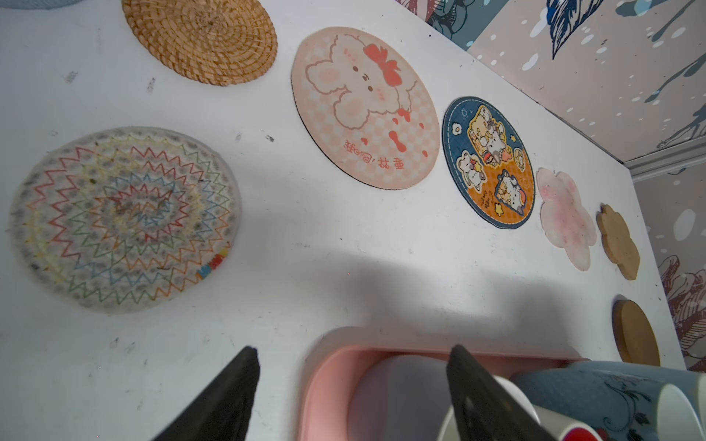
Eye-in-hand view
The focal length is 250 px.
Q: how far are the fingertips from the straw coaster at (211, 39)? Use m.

0.238 meters.

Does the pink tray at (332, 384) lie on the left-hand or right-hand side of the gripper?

Left.

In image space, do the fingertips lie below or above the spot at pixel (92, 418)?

Above.

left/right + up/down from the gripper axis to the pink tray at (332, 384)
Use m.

Left: 0.014 meters / down: 0.089 meters.

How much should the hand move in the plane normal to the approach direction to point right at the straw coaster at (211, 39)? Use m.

Left: 0.112 meters / up: 0.116 meters.

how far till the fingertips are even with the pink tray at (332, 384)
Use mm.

42 millimeters.

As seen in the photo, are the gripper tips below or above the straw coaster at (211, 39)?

Below.

